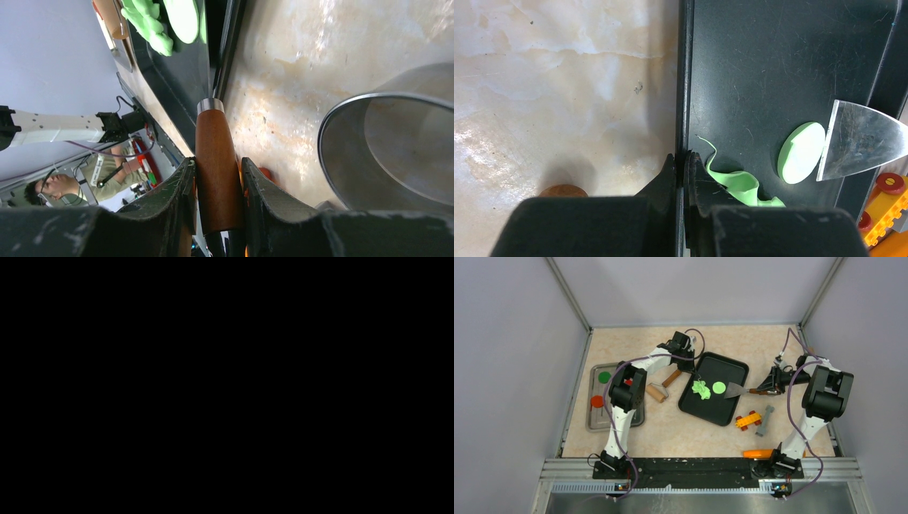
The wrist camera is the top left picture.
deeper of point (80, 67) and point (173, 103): point (80, 67)
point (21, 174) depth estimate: 0.884 m
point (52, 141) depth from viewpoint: 0.557 m
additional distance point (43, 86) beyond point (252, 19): 0.639 m
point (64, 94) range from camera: 0.849 m
